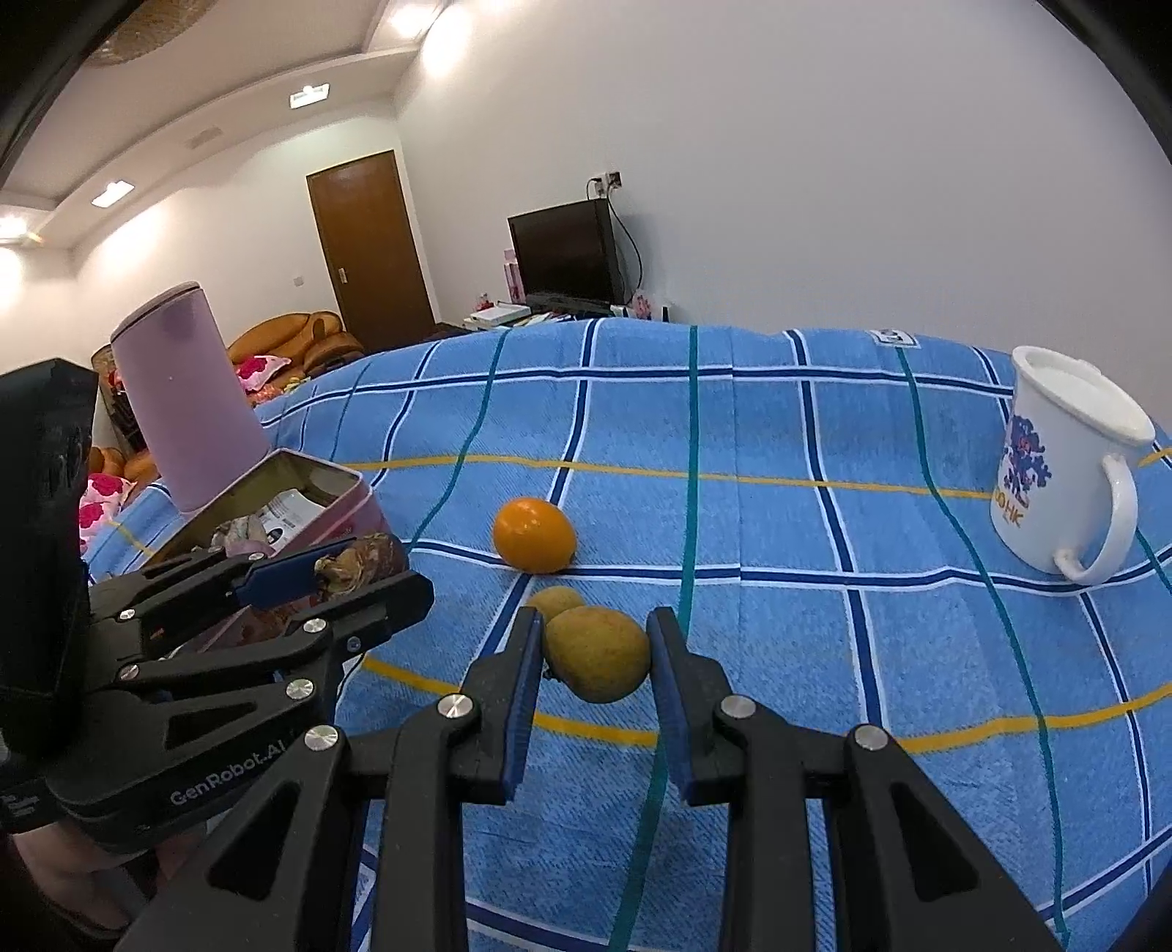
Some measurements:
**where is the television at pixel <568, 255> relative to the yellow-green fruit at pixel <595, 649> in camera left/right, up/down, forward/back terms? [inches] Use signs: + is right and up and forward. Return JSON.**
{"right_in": -4.0, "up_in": 42.8, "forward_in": 62.7}

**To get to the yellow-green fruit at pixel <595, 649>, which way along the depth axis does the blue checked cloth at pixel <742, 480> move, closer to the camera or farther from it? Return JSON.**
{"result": "closer"}

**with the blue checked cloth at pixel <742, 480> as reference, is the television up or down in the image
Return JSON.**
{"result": "up"}

